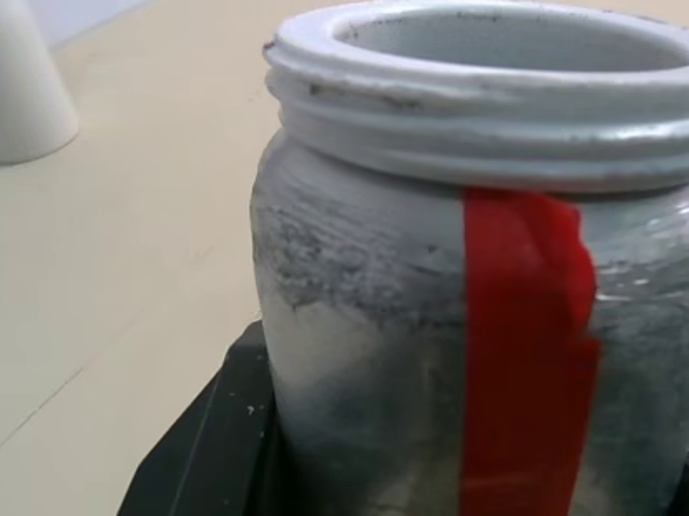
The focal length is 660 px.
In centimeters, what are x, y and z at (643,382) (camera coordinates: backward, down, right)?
(-5.4, 1.1, 2.6)

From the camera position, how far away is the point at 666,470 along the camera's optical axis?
5.8 centimetres

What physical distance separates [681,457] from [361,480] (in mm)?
30

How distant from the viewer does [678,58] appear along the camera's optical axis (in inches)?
2.49

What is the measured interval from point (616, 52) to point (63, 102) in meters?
0.517

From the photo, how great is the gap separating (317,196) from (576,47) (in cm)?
3.5

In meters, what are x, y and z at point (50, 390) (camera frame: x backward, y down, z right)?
(-0.308, 0.061, -0.133)

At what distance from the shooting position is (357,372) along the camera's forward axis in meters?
0.057

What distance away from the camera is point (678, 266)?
0.053m

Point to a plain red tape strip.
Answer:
(520,435)

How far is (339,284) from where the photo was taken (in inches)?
2.20

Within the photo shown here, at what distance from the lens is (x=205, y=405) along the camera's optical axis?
6.8 cm

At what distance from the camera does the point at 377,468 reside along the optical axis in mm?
58

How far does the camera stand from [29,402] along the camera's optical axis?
30.4 centimetres
